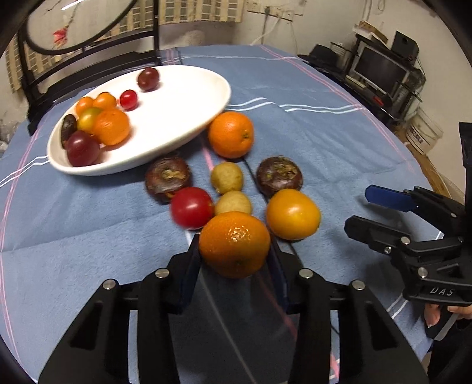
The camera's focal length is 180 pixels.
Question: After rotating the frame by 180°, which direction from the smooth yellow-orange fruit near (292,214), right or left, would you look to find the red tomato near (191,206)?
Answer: right

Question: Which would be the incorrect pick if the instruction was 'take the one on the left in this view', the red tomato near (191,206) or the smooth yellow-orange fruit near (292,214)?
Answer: the smooth yellow-orange fruit

